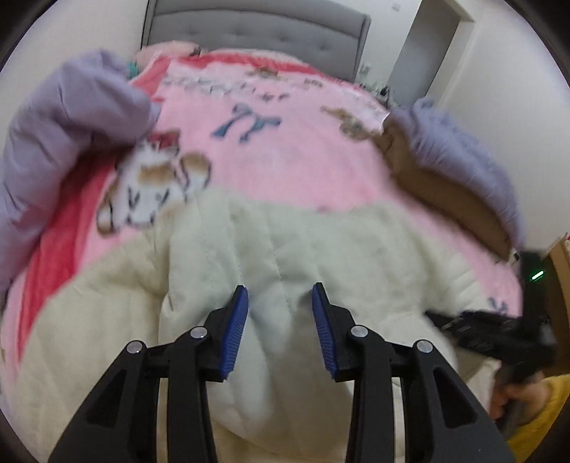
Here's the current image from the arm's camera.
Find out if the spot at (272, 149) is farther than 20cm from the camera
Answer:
yes
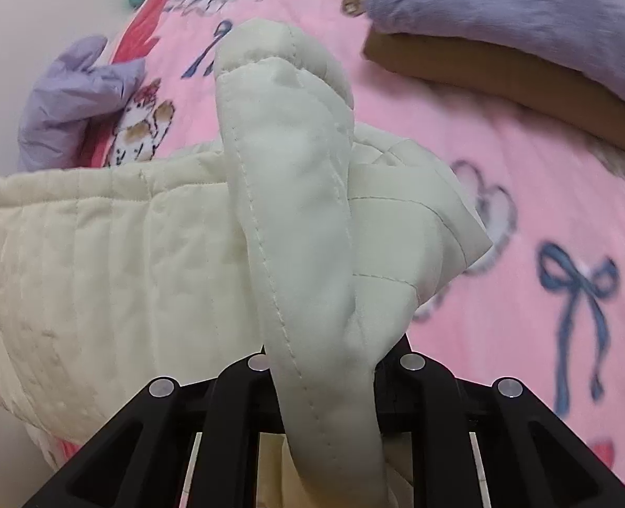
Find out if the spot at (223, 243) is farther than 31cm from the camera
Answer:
no
